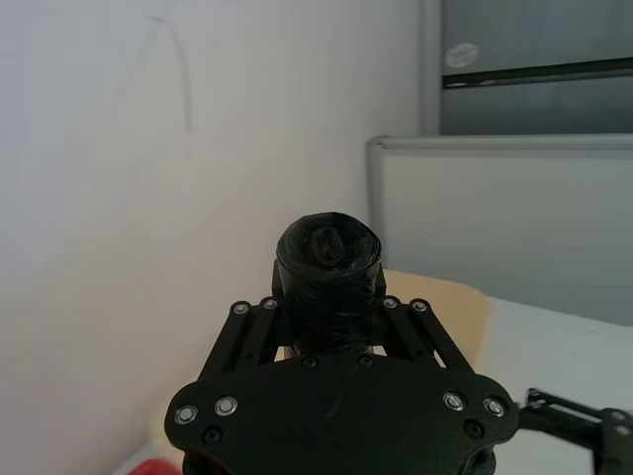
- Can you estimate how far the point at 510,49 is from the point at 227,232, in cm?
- About 77.4 cm
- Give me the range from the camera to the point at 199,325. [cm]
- About 50.0 cm
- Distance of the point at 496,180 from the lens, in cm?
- About 68.5 cm
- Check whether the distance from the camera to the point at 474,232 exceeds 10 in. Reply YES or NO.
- YES
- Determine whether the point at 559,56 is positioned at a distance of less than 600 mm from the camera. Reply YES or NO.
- NO
